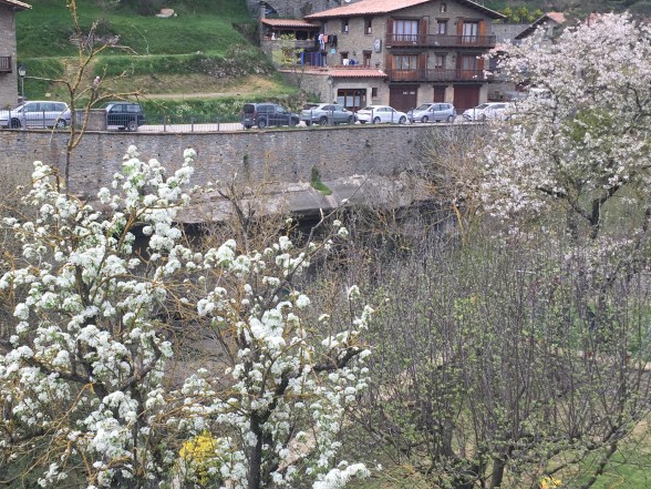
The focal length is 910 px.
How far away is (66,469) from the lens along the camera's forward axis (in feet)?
38.2

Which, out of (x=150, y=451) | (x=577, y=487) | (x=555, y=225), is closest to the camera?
(x=150, y=451)

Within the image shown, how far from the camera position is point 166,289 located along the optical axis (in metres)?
9.89

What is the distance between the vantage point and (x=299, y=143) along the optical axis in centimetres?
3495

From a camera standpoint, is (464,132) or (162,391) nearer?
(162,391)

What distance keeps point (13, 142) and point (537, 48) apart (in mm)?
18279

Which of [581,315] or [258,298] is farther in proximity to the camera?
[581,315]

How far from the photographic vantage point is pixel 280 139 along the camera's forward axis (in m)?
34.4

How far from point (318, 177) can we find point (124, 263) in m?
25.9

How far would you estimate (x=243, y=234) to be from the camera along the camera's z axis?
74.5 feet

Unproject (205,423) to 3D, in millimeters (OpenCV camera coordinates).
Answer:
(-1344, 1990, 10072)

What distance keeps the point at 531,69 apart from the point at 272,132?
954cm

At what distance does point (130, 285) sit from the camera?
31.0 feet

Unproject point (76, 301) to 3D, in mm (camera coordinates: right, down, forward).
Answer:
(-2566, 584, 9195)

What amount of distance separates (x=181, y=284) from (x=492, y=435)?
476 cm

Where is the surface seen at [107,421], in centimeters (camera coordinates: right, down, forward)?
(-211, 172, 868)

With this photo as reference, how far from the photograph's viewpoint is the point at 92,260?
9.04 metres

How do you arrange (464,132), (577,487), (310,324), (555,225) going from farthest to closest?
(464,132) → (555,225) → (310,324) → (577,487)

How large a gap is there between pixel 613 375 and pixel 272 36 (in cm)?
4533

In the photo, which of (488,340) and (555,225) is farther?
(555,225)

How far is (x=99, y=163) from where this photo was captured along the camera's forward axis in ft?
102

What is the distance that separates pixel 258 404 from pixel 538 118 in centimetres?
2246

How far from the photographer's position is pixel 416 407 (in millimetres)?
12852
